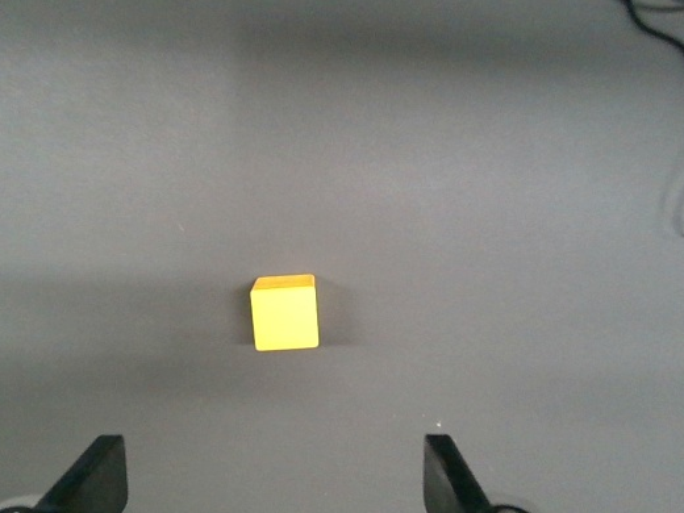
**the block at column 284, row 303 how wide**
Probably around 4.9 cm.

